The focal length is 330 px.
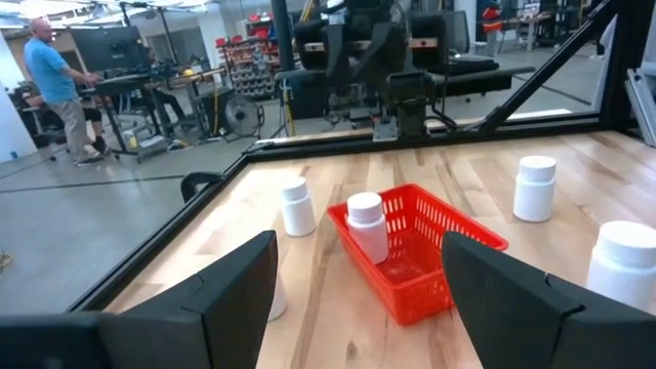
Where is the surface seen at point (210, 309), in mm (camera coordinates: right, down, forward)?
(-22, 22, 60)

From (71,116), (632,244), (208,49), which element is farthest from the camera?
(208,49)

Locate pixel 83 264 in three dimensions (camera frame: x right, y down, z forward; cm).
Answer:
(-152.2, 47.6, 202.1)

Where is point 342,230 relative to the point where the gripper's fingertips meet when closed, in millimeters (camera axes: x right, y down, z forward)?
(2, 23, 222)

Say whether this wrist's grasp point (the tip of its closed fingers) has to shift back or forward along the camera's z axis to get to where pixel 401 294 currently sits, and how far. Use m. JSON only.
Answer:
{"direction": "forward", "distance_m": 0.142}

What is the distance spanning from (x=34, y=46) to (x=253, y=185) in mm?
3997

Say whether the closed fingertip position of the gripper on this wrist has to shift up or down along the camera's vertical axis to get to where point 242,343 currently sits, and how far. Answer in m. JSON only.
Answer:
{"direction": "down", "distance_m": 0.017}

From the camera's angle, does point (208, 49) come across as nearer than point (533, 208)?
No

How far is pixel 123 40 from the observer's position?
3577 mm

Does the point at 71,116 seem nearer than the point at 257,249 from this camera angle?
No

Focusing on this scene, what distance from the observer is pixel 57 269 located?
2.017 meters

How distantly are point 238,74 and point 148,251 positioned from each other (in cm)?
426.2

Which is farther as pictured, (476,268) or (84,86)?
(84,86)

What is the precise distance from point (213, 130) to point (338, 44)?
3880 mm

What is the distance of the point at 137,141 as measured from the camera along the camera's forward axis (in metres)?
3.889

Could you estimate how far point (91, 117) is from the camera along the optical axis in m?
3.715

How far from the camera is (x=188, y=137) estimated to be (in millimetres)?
4110

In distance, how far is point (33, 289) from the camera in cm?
186.4

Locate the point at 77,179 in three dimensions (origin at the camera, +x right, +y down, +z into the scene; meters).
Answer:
(-2.769, -0.084, 3.589)

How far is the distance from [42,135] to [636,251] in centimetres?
583.1

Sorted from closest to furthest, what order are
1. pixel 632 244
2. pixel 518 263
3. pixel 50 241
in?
pixel 518 263 < pixel 632 244 < pixel 50 241

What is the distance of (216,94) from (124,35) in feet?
3.685

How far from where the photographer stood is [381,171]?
59.1 centimetres

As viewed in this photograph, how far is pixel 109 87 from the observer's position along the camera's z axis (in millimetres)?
3540

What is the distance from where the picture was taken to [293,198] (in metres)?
0.414

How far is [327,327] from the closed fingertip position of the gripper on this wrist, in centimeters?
21.2

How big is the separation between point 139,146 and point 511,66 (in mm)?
3966
